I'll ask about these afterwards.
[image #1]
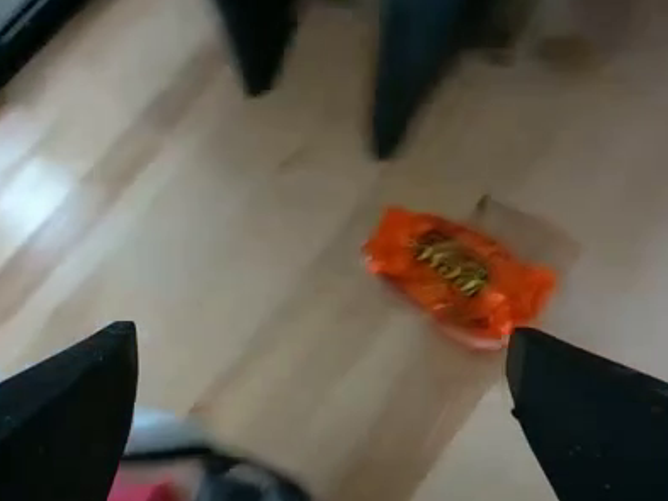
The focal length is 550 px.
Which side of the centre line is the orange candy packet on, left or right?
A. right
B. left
A.
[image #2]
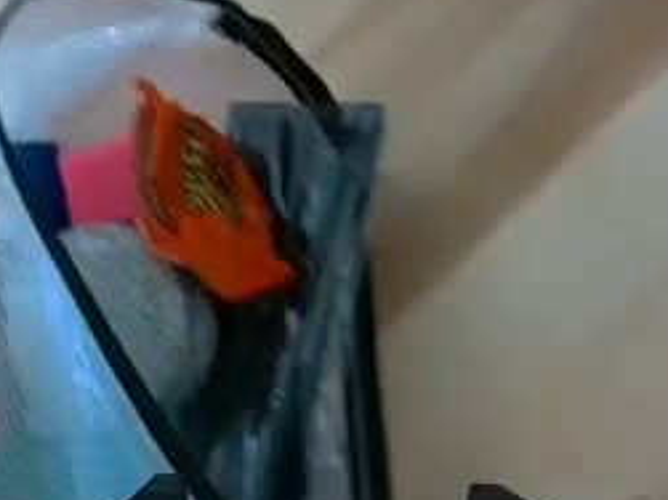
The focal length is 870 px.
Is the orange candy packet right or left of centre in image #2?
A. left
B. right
A.
